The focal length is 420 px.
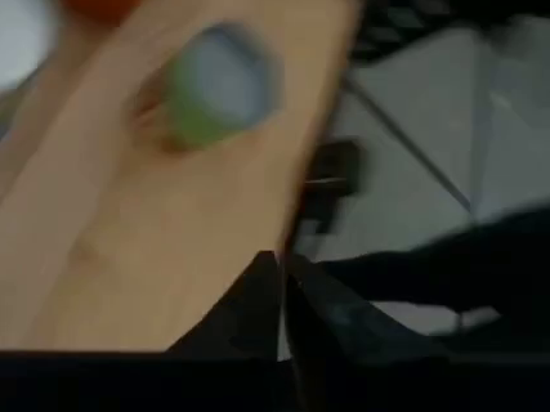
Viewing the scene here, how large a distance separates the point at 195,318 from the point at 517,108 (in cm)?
320.3

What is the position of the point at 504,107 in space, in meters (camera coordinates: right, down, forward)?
(1.522, -0.657, 2.865)

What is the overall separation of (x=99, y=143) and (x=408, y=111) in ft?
6.853

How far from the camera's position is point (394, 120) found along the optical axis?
2057 millimetres

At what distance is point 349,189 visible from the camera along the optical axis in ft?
1.131

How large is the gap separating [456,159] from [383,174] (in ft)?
2.408

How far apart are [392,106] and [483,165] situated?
0.941 metres

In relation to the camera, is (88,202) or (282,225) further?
(282,225)

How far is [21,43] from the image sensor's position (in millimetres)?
154

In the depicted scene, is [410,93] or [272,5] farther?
[410,93]

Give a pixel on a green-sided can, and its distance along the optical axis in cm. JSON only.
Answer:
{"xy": [218, 81], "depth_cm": 25.6}

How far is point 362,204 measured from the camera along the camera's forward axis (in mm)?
1811

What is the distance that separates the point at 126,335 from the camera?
0.262 meters

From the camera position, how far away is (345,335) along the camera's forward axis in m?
0.064

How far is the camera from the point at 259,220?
1.128 feet

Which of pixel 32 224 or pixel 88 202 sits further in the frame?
pixel 88 202

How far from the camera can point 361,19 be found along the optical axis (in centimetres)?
47.6

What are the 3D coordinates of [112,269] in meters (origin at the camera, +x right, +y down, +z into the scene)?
(-0.104, 0.041, 0.260)
